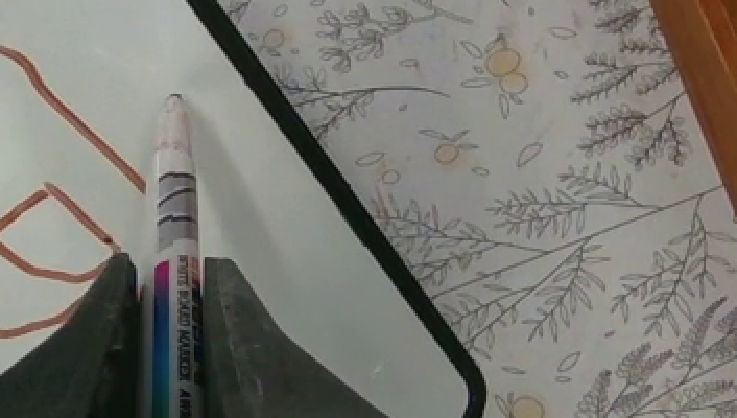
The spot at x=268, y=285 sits 24.2 cm from the camera.
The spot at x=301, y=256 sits 24.2 cm from the camera.
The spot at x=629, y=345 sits 32.3 cm from the camera.
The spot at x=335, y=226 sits 24.2 cm from the camera.
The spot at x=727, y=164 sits 32.3 cm from the camera.
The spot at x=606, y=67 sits 35.4 cm from the camera.
